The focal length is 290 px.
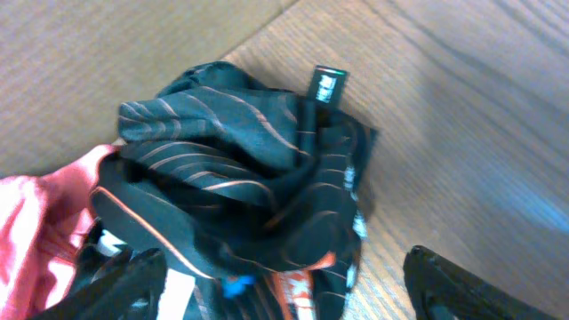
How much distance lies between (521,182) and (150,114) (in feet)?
0.847

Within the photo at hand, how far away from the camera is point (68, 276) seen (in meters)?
0.163

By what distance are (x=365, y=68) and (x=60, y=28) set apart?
246mm

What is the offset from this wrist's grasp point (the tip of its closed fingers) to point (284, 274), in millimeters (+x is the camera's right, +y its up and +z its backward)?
(0, -30, -65)

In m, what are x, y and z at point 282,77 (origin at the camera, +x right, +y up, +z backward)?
(-0.004, 0.074, -0.257)

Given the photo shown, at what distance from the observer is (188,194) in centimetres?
13.3

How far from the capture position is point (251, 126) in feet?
0.496

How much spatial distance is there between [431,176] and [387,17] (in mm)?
147

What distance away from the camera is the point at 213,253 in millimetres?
119

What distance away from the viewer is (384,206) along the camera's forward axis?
21.7 centimetres

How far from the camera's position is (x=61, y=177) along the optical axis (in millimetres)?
209

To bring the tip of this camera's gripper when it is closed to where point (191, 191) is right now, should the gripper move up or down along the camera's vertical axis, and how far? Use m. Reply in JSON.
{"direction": "up", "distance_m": 0.019}

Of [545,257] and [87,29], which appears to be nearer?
[545,257]

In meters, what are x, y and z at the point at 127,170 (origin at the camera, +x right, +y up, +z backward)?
(-0.079, -0.005, -0.143)

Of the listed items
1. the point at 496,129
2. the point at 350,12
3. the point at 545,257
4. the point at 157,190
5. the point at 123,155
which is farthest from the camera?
the point at 350,12

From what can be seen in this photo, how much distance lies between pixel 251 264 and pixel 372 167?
13.6cm

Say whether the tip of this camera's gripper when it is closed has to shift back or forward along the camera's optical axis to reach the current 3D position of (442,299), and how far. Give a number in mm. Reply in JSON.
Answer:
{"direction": "back", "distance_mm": 19}

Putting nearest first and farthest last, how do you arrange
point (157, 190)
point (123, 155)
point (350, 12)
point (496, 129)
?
point (157, 190), point (123, 155), point (496, 129), point (350, 12)

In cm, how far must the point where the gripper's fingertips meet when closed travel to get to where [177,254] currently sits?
5.4

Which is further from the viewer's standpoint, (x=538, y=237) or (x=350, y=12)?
(x=350, y=12)

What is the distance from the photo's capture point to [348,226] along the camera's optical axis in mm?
170

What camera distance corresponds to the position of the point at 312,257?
0.138 meters

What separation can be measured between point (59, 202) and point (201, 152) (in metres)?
0.128

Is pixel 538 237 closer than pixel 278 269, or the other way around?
pixel 278 269

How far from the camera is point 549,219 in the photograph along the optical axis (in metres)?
0.198

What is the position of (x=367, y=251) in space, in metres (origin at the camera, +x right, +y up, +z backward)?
(0.059, -0.066, -0.210)

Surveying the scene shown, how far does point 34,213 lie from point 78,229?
0.081 feet
